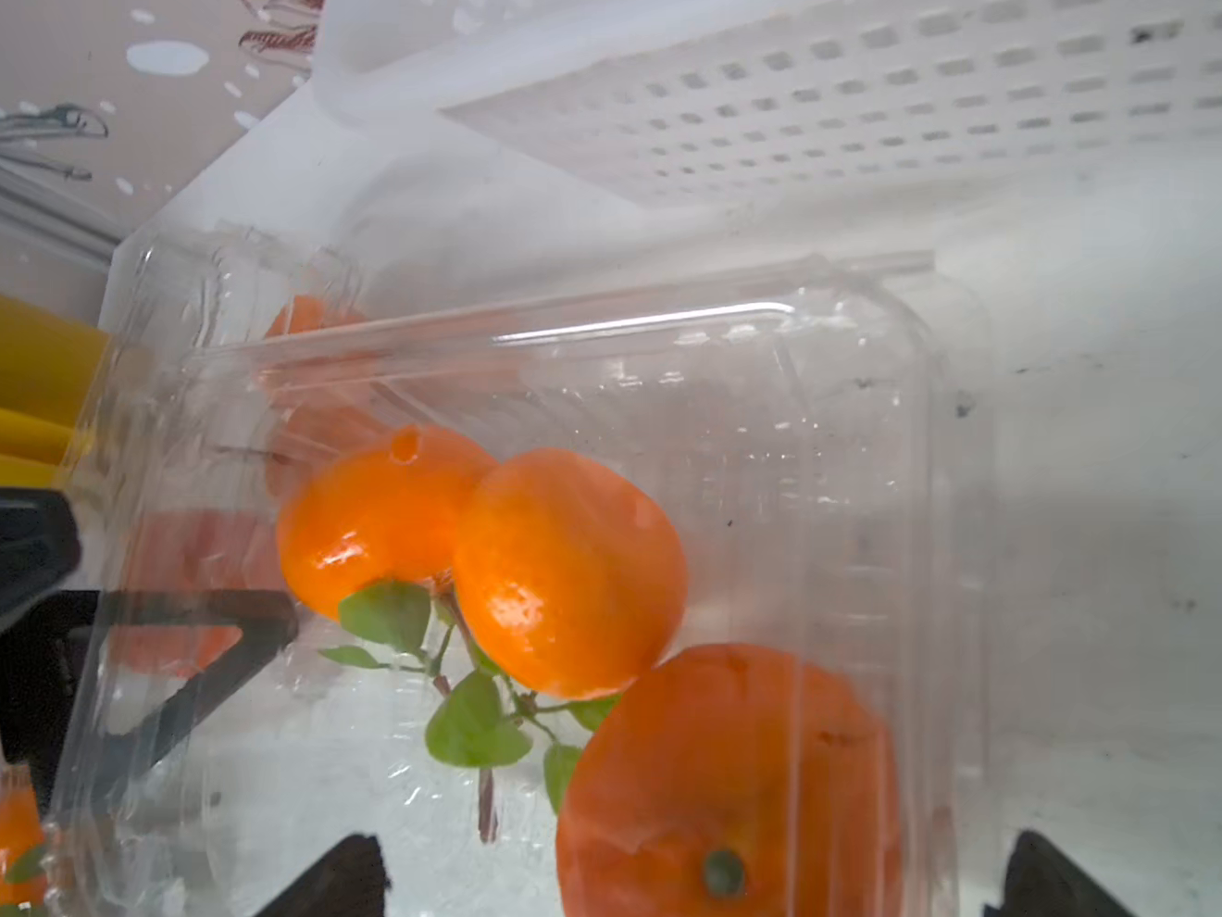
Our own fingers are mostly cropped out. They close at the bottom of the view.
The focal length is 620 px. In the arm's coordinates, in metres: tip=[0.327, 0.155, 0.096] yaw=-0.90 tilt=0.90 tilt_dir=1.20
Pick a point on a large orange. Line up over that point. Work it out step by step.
Large orange: pixel (371, 523)
Going straight down, the gripper lands at: (740, 848)
Error right in the picture: about -0.106 m
Error up in the picture: about 0.065 m
Picture right, in the arm's axes = (cos(yaw), sin(yaw)) = (cos(-0.90), sin(-0.90)) = (0.622, -0.783)
Picture up, in the arm's axes = (-sin(yaw), cos(yaw)) = (0.783, 0.622)
Move = error right * picture right + error up * picture up = -0.106 * (0.622, -0.783) + 0.065 * (0.783, 0.622) = (-0.015, 0.123) m
Target = tip + move = (0.327, 0.155) + (-0.015, 0.123) = (0.312, 0.278) m
Length of the move = sqrt((-0.015)^2 + 0.123^2) = 0.124 m
Lined up before moving (within 0.02 m)? 0.124 >= 0.02, so no
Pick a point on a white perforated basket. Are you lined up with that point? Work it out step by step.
White perforated basket: pixel (828, 75)
Going straight down, the gripper lands at: (740, 848)
Error right in the picture: about 0.023 m
Error up in the picture: about 0.144 m
Picture right, in the arm's axes = (cos(yaw), sin(yaw)) = (cos(-0.90), sin(-0.90)) = (0.622, -0.783)
Picture up, in the arm's axes = (-sin(yaw), cos(yaw)) = (0.783, 0.622)
Move = error right * picture right + error up * picture up = 0.023 * (0.622, -0.783) + 0.144 * (0.783, 0.622) = (0.127, 0.072) m
Target = tip + move = (0.327, 0.155) + (0.127, 0.072) = (0.454, 0.227) m
Length of the move = sqrt(0.127^2 + 0.072^2) = 0.146 m
Lined up (within 0.02 m)? 0.146 >= 0.02, so no
